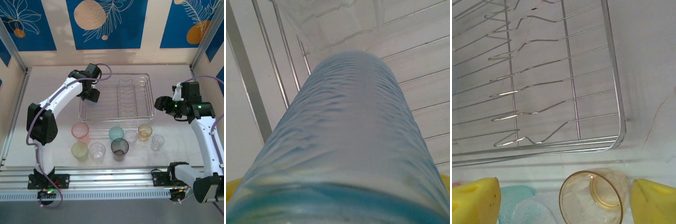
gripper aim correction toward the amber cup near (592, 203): Right 39mm, then down 182mm.
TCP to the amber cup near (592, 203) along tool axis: 147mm.
